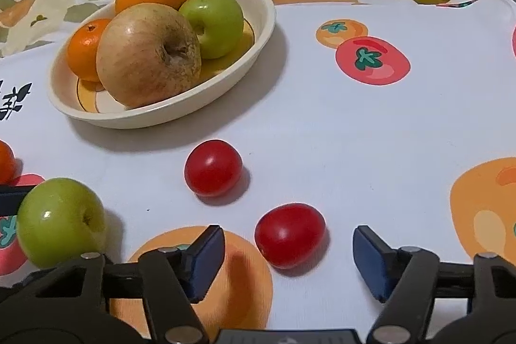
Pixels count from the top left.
Question: To grasp the glossy red tomato, what opening width is needed? Give it in m.
Answer: 0.034

Question: Estimate the distance between the camera and the glossy red tomato. Give it in m.
Answer: 0.158

